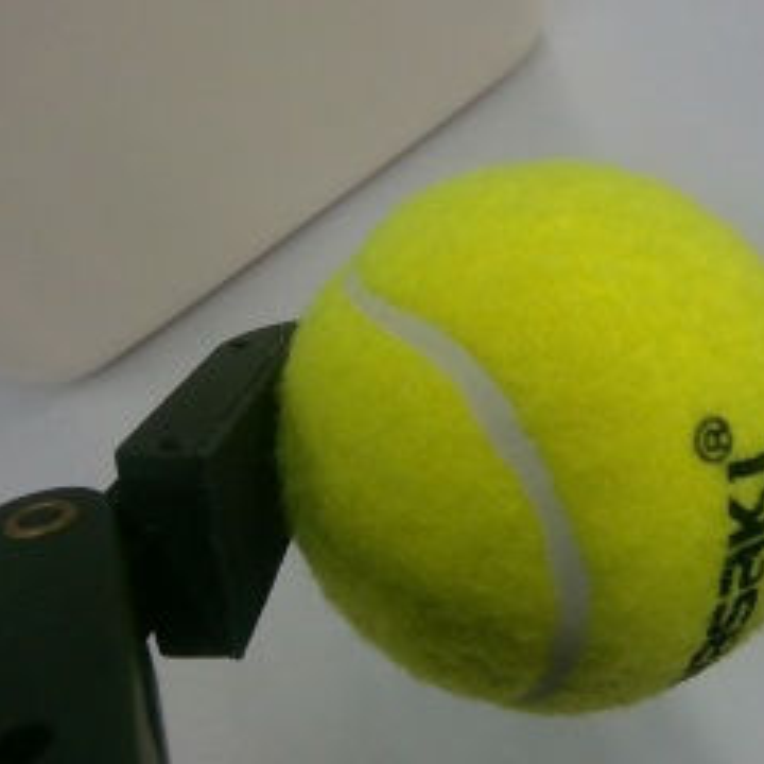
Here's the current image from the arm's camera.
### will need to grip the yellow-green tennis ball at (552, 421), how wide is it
6.3 centimetres.

